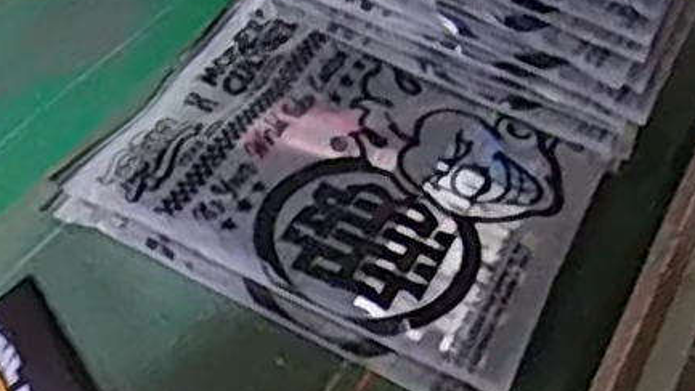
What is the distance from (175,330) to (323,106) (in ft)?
0.666

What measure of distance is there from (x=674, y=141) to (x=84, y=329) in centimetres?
46.2

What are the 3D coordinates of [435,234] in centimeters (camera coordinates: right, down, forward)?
(5.8, 2.6, 69.1)

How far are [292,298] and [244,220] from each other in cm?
6.2

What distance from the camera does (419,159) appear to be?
2.414ft

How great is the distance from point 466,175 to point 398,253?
90 millimetres

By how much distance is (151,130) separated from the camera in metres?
0.726

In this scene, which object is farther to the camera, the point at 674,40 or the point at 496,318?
the point at 674,40

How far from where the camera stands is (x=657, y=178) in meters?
0.826

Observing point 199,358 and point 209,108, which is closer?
point 199,358

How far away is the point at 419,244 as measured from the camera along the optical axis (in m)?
0.685

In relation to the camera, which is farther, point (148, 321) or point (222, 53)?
point (222, 53)

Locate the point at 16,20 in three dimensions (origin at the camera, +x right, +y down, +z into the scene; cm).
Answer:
(-27.6, -14.7, 87.5)

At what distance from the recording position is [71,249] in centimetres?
68.4

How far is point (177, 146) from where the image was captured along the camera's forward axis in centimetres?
71.4

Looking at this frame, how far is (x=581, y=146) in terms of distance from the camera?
30.73 inches

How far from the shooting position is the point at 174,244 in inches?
26.67

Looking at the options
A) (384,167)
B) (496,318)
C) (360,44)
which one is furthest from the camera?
(360,44)

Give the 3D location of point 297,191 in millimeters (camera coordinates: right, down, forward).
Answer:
(-33, -3, 702)

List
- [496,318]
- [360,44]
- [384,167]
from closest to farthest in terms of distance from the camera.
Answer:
[496,318]
[384,167]
[360,44]

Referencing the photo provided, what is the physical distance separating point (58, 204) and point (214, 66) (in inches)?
6.37

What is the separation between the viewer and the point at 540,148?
0.754 m

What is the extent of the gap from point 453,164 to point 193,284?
20.2 centimetres
